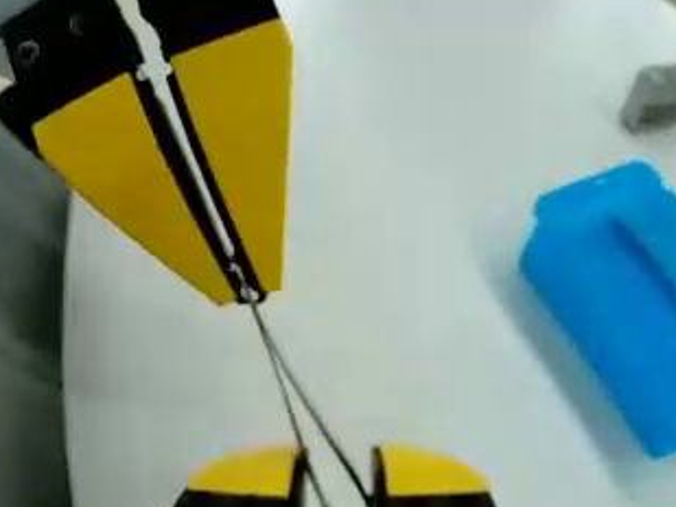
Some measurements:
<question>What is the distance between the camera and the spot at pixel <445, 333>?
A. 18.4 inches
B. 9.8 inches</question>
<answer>B</answer>
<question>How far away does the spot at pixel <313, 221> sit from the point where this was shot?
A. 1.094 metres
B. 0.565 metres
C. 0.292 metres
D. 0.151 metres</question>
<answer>C</answer>
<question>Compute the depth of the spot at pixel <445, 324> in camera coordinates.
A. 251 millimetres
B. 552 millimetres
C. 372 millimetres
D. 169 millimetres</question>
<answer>A</answer>
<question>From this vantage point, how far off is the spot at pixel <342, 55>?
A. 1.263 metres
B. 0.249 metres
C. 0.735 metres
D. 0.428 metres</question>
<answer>D</answer>
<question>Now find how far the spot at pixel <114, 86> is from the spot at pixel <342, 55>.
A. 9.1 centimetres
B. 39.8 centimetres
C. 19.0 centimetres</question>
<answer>B</answer>
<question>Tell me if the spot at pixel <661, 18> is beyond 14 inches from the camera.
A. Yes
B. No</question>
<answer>A</answer>
